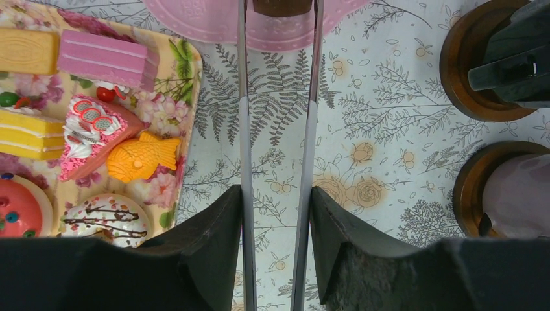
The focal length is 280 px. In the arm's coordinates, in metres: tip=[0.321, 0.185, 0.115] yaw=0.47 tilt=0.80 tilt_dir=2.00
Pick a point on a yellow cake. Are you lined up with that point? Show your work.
Yellow cake: at (31, 132)
Spot straight below the gripper: (273, 169)
Offset right in the image ≈ -0.189 m
Offset up in the image ≈ 0.036 m
Image right, in the arm's axes = (cos(yaw), sin(yaw)) = (cos(0.47), sin(0.47)) = (0.892, 0.453)
Image up, in the arm's axes = (-sin(yaw), cos(yaw)) = (-0.453, 0.892)
Move = offset right · image right + offset up · image up = -0.189 · (0.892, 0.453) + 0.036 · (-0.453, 0.892) = (-0.185, -0.054) m
Target = tip + move = (0.321, 0.185) + (-0.185, -0.054) = (0.136, 0.131) m
Distance to move = √((-0.185)² + (-0.054)²) = 0.193 m
Lined up (within 0.02 m)? 0.193 ≥ 0.02, so no
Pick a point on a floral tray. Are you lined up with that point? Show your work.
Floral tray: at (163, 108)
Spot straight below the gripper: (273, 169)
Offset right in the image ≈ -0.097 m
Offset up in the image ≈ 0.056 m
Image right, in the arm's axes = (cos(yaw), sin(yaw)) = (cos(0.47), sin(0.47)) = (0.892, 0.453)
Image up, in the arm's axes = (-sin(yaw), cos(yaw)) = (-0.453, 0.892)
Move = offset right · image right + offset up · image up = -0.097 · (0.892, 0.453) + 0.056 · (-0.453, 0.892) = (-0.112, 0.006) m
Target = tip + move = (0.321, 0.185) + (-0.112, 0.006) = (0.209, 0.191) m
Distance to move = √((-0.112)² + 0.006²) = 0.112 m
Lined up (within 0.02 m)? 0.112 ≥ 0.02, so no
